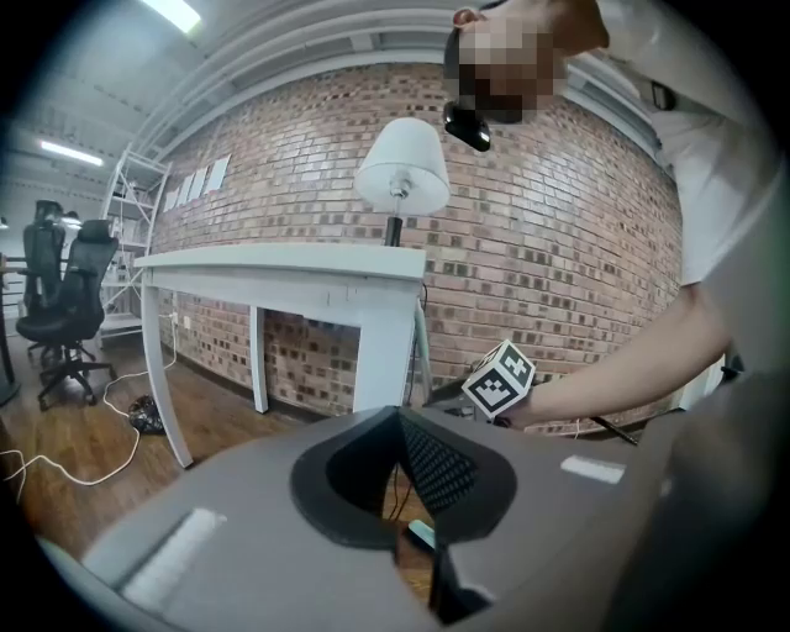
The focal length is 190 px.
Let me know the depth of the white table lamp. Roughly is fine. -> 321mm
